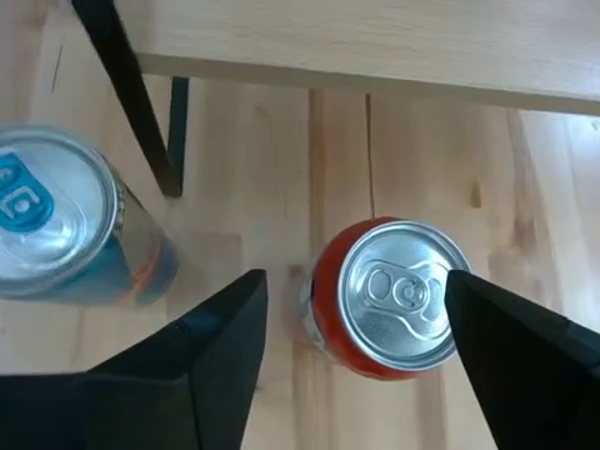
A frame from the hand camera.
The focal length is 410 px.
Is the target, the red can seen at (390, 313), left or right of where the fingers are?
right

State whether the blue-tabbed silver can seen at (25, 219) appears left or right of the gripper.
left

How far does the arm still need to advance before the fingertips are even with the red can seen at (390, 313)? Answer in cm. Leave out the unit.
3

